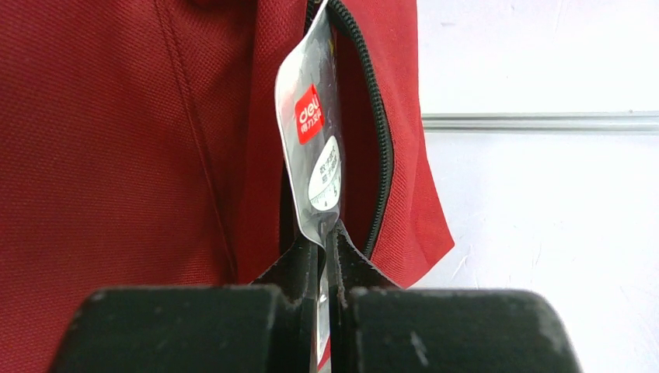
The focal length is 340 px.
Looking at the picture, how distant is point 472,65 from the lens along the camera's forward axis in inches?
23.36

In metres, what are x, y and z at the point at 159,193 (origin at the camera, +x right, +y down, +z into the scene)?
(-0.065, 0.002, 0.130)

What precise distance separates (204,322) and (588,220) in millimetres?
654

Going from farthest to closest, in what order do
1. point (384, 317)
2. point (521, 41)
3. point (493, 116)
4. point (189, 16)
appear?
point (493, 116) > point (521, 41) > point (189, 16) > point (384, 317)

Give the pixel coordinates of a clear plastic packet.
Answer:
[317,156]

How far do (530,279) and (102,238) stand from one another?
0.563 metres

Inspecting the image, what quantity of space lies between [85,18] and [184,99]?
0.037 m

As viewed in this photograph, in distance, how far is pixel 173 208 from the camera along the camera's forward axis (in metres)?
0.134

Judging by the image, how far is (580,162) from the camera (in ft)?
1.916

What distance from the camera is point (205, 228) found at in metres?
0.146

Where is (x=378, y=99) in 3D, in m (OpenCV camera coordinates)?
(0.020, -0.035, 0.132)

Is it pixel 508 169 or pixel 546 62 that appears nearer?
pixel 546 62

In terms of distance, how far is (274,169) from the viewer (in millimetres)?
127

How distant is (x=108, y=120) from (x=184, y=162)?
0.030 meters

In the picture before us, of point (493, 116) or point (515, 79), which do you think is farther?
point (493, 116)

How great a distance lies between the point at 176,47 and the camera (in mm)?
119

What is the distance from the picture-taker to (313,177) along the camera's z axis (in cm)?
11.8

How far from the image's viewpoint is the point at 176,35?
0.117 metres
